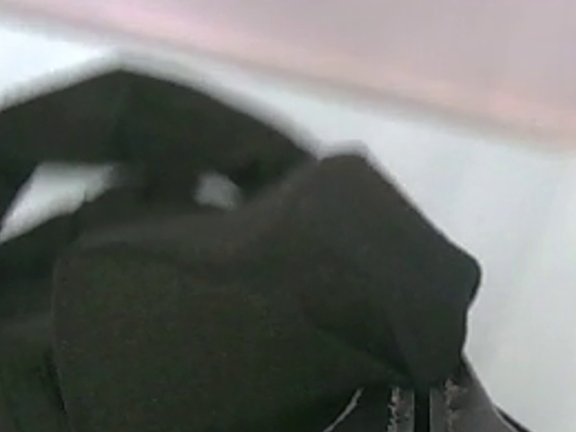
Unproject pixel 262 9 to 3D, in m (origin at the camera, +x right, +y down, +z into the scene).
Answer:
(-0.019, -0.176, 0.772)

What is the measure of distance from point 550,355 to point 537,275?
0.221ft

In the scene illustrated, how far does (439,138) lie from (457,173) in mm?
42

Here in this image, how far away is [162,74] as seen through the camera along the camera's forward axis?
0.817 meters

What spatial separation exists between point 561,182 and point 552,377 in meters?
0.172

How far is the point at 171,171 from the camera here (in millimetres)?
774

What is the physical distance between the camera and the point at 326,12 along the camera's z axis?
0.729 m

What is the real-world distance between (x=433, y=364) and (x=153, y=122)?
0.685 meters

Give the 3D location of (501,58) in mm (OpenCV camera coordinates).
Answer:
(165, -122, 667)

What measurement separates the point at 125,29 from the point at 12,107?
134 mm

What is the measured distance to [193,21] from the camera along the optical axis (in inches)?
33.11

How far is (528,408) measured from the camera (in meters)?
0.593

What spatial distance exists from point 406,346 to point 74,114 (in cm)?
72.5

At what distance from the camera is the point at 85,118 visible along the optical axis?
81.4 centimetres

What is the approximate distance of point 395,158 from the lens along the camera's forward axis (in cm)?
74.3

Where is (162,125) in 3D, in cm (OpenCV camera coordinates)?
(-10.4, -7.8, 79.0)

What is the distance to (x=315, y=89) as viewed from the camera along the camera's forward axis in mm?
803

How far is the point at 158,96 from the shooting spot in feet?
2.648
